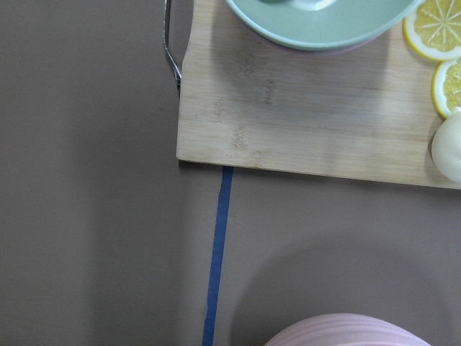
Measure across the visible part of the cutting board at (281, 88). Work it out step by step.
Physical size ≈ 20.1 cm
Endpoints: (183, 78), (432, 104)
Size in the image = √((432 − 183)² + (104 − 78)²) = 250 px
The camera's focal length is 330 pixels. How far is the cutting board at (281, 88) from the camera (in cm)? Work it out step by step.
Distance from the camera = focal length × physical size ÷ size in the image = 330 × 20.1 ÷ 250 = 26.5 cm
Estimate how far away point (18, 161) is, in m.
0.298
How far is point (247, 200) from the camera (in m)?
0.294
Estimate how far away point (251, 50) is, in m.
0.265
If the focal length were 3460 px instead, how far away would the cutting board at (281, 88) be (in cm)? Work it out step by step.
Distance from the camera = focal length × physical size ÷ size in the image = 3460 × 20.1 ÷ 250 = 278.2 cm
